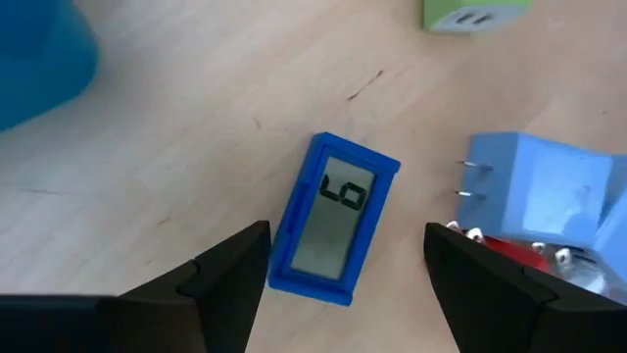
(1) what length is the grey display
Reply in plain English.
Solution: Around 0.063 m long.
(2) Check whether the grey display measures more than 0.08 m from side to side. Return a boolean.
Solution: false
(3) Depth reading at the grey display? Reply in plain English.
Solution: 0.129 m from the camera.
